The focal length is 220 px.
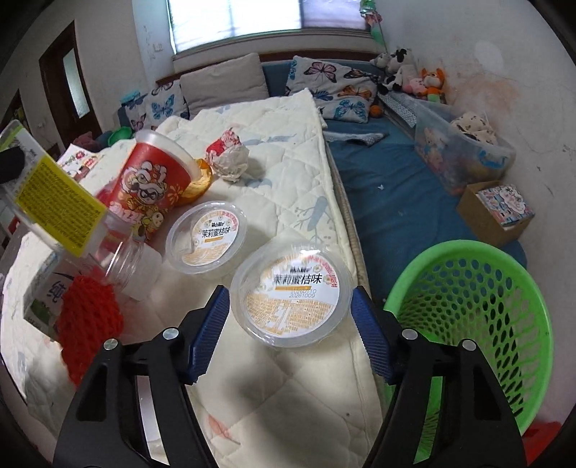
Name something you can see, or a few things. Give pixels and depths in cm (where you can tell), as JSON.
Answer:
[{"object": "round jelly cup", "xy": [292, 288], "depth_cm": 12.4}, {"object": "cardboard box", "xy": [497, 212]}, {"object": "crumpled wrapper", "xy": [229, 155], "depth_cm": 22.3}, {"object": "green mesh basket", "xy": [468, 299]}, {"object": "quilt", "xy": [281, 202], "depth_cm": 22.5}, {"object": "red paper cup", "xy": [151, 187], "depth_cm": 16.7}]

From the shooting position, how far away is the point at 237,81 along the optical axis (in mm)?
1176

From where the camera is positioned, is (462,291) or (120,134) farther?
(120,134)

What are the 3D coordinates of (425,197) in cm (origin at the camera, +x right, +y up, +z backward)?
(46.7, 12.0, -65.5)

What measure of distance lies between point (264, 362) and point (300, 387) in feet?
0.095

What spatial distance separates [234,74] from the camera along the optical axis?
1.147 metres

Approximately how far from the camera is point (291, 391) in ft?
0.364

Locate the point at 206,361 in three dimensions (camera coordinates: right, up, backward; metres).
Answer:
(-0.033, -0.051, -0.072)

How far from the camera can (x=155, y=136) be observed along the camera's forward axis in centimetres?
16.5

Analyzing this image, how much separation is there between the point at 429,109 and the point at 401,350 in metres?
1.022

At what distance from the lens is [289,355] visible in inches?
5.03

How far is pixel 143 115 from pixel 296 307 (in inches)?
71.69

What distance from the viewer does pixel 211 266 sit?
14.2 centimetres

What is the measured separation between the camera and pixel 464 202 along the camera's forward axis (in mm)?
554

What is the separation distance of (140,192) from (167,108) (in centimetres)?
158.1

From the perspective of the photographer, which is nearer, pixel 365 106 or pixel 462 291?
pixel 462 291

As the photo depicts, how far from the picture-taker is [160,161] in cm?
16.8

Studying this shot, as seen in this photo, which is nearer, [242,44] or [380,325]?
[380,325]
